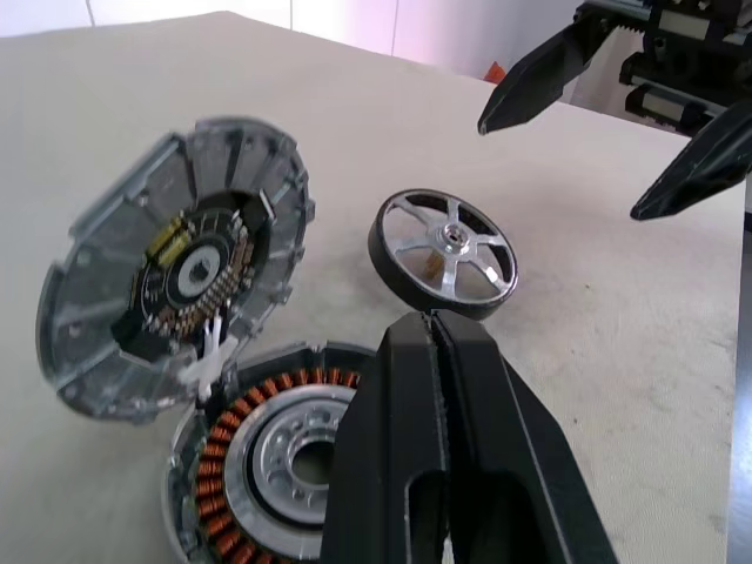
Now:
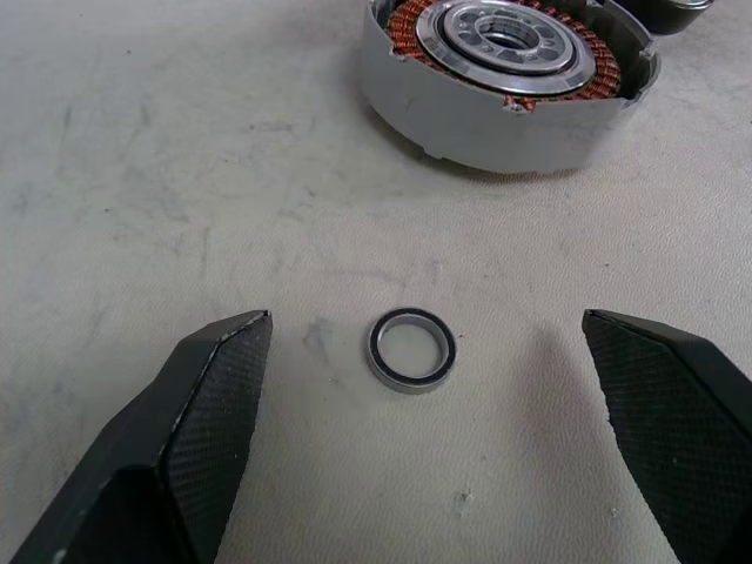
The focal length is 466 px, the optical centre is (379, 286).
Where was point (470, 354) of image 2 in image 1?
out of view
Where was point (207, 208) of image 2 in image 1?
out of view
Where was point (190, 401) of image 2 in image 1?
on the gripper
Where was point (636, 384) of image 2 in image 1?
on the gripper
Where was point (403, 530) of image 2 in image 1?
out of view
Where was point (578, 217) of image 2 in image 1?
out of view
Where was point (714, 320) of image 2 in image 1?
out of view
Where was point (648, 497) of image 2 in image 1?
on the gripper
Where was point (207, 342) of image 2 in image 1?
on the gripper
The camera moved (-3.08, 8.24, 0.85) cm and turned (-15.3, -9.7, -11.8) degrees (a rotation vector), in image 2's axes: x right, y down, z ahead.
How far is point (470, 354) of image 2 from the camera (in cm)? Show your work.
Match in image 1: out of view, so can't triangulate
Depth: about 10.8 cm
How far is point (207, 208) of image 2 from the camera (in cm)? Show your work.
Match in image 1: out of view, so can't triangulate
Depth: about 12.1 cm
